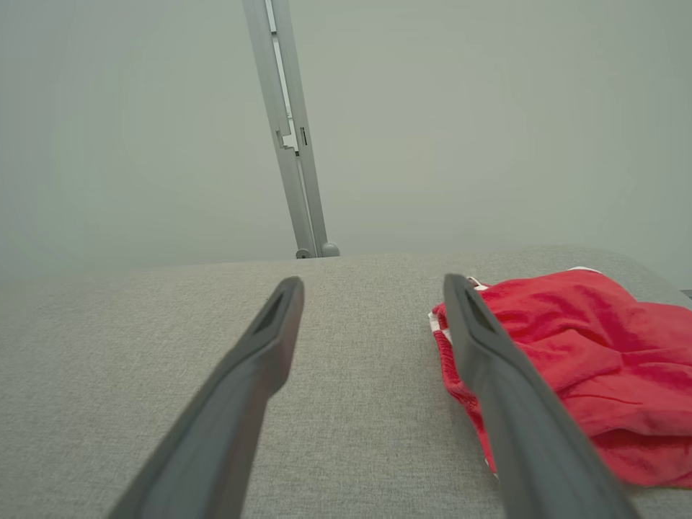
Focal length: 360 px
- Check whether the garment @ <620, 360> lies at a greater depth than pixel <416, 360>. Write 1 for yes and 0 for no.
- 0
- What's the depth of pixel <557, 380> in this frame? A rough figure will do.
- 0.19 m, roughly.
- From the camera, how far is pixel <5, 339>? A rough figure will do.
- 0.41 m, roughly.
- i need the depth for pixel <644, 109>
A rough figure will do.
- Somewhere near 0.61 m.
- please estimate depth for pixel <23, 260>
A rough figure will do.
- Approximately 0.96 m.
